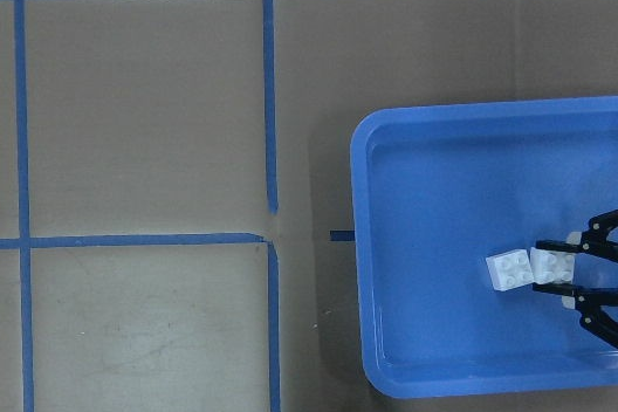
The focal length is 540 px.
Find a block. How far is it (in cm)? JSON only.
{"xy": [510, 270], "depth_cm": 50.8}
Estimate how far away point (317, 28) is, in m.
0.526
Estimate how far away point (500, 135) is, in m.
0.525
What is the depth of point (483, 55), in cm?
52.6
